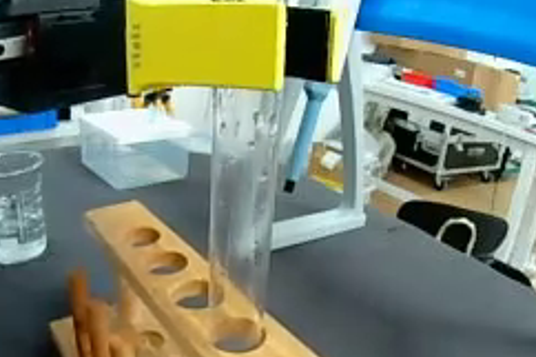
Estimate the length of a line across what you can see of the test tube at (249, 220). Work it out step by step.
Real size ~ 1.9 cm
Endpoints: (212, 219), (271, 221)
Size in pixels = sqrt((271 - 212)**2 + (221 - 219)**2) = 59 px
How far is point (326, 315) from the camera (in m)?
0.34
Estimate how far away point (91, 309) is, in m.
0.21
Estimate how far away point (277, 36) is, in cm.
9.7
